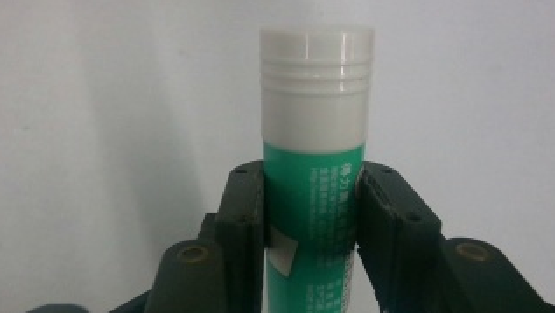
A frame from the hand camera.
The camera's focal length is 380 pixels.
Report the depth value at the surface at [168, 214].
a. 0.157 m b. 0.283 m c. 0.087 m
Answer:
a
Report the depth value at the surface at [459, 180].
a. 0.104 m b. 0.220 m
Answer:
b
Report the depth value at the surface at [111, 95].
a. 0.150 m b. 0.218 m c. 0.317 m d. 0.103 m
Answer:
a
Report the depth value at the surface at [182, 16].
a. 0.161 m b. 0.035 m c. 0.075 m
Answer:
a
